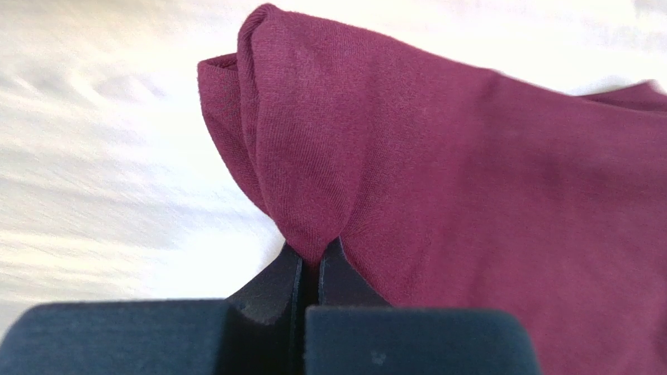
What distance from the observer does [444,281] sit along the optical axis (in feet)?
0.646

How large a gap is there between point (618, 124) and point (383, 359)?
0.750ft

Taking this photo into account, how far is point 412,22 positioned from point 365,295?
17.3 cm

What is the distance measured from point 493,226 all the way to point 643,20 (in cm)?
14.0

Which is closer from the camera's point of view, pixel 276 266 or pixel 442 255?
pixel 276 266

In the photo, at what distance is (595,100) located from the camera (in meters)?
0.203

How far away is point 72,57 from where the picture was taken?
0.209 meters

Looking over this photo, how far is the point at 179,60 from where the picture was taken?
0.681ft

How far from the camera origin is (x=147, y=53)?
20.8 centimetres

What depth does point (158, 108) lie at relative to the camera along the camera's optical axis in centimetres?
20.9

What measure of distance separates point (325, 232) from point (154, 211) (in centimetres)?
14.0

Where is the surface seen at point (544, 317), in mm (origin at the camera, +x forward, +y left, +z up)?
(205, -121, -74)

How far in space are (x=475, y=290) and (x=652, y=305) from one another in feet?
0.343

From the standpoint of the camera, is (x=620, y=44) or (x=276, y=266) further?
(x=620, y=44)

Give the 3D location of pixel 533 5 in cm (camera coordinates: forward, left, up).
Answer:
(20.1, -11.1, 10.1)

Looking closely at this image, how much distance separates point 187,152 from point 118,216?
0.056 meters

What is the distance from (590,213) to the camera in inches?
8.03

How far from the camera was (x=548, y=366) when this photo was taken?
0.669 ft

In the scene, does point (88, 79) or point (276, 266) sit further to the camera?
point (88, 79)

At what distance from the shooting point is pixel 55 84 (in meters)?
0.210

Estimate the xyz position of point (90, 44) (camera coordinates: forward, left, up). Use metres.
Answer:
(0.208, 0.140, 0.082)
